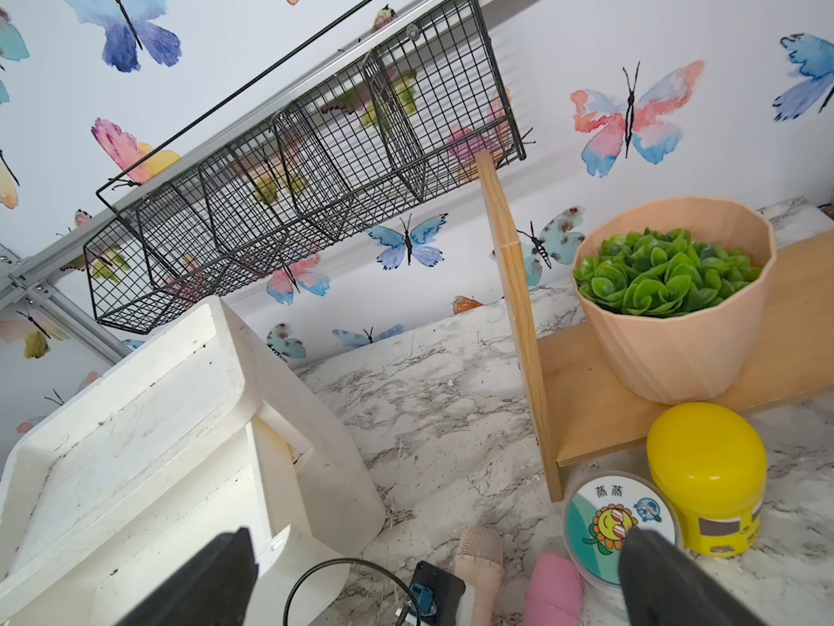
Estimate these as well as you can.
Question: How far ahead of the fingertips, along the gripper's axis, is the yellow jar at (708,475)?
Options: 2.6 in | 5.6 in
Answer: 5.6 in

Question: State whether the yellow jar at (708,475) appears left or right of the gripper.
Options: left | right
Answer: right

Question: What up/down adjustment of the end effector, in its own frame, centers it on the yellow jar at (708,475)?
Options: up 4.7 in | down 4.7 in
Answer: down 4.7 in

